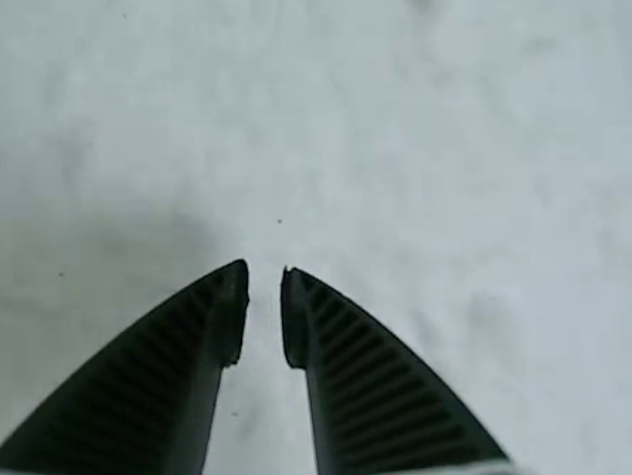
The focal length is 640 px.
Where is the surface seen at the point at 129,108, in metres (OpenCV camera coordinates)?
(-0.046, -0.032, 0.157)

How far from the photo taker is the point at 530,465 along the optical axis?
6.56 inches

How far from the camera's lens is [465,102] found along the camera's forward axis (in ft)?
0.538

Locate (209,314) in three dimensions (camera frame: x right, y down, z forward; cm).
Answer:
(-2.1, 1.5, 12.2)

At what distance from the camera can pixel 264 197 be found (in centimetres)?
16.0

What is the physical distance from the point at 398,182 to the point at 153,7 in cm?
7.5

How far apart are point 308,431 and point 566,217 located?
85 mm

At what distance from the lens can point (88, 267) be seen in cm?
15.7

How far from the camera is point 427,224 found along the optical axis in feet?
0.537

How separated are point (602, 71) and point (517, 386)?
84 millimetres

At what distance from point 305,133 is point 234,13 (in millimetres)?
35

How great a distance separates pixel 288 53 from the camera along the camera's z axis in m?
0.160

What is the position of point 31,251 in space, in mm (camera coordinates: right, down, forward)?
(-70, 3, 156)

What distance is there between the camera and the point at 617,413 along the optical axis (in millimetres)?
168

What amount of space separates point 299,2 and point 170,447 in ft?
0.373

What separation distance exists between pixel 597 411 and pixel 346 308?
0.281 ft

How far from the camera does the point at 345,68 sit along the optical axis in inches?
6.35

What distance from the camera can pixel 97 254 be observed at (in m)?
0.157
